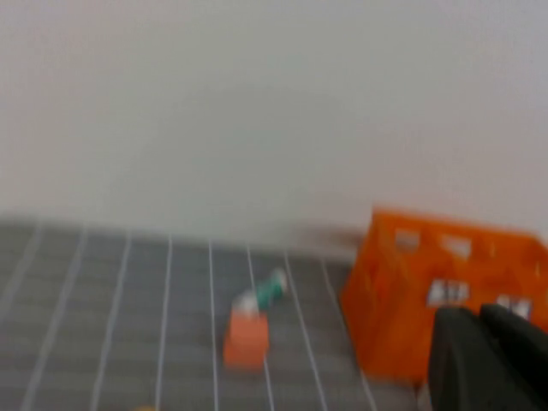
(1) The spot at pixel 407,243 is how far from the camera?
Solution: About 59.3 centimetres.
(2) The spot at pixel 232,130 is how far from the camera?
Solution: About 58.7 centimetres.
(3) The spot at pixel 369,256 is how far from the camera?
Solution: About 54.6 centimetres.
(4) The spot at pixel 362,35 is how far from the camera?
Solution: About 54.9 centimetres.
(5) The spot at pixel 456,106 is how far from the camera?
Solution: About 60.1 centimetres.
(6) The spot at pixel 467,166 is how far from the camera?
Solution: About 64.3 centimetres.
